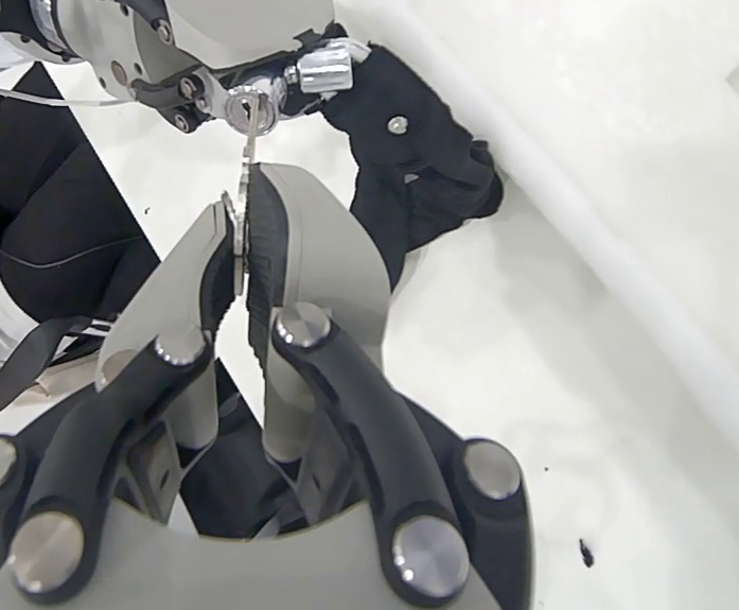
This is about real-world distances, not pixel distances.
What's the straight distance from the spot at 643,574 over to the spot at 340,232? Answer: roughly 28.3 cm
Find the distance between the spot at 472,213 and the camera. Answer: The camera is 26.1 cm from the spot at 472,213.
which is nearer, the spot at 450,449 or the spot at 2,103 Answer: The spot at 450,449 is closer.
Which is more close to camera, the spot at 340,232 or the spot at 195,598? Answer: The spot at 195,598 is closer.
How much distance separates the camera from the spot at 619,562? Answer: 30.8 cm from the camera.
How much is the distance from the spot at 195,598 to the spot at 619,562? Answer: My estimate is 30.5 cm.
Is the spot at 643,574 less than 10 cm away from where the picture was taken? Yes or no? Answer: no
